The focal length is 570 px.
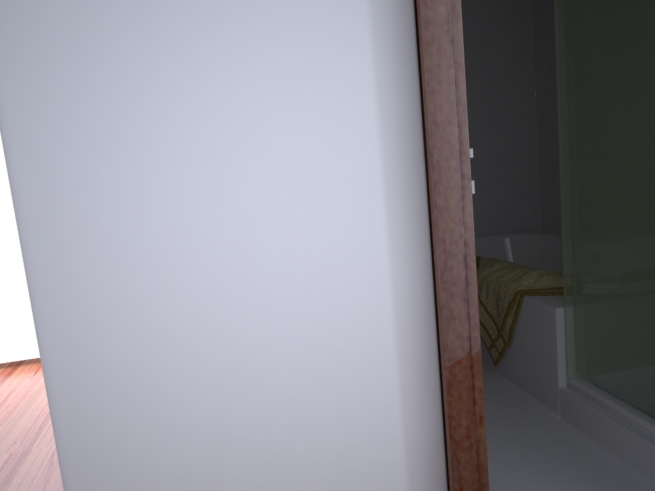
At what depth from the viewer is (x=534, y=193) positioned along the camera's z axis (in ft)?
13.4

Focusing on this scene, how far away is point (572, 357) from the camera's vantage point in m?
2.22

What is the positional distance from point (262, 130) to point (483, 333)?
202cm

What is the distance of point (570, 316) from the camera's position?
2.19 meters

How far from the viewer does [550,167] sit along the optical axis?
12.8ft

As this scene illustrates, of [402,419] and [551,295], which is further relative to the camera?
[551,295]

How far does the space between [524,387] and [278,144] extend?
76.4 inches

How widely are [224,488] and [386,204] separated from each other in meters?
0.63

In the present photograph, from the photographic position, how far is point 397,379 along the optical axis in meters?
1.15

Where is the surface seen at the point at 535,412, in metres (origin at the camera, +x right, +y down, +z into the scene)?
(0.85, 0.69, 2.34)

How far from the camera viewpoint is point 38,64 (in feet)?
3.09

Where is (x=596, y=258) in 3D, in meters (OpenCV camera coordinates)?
(0.96, 0.05, 2.02)

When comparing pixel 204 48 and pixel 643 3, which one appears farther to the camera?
pixel 643 3

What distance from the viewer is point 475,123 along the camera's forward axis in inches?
154

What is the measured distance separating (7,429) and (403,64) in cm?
257

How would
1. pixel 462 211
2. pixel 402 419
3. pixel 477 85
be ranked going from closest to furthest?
pixel 462 211, pixel 402 419, pixel 477 85

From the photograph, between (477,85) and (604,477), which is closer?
(604,477)

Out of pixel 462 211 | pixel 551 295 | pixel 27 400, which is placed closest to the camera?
pixel 462 211

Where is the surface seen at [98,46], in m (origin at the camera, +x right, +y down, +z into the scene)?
(-0.39, -0.34, 0.96)

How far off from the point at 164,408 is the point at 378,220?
21.1 inches

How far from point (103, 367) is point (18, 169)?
1.23 feet

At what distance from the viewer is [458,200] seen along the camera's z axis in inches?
42.1

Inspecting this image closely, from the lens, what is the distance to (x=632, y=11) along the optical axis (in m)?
1.72
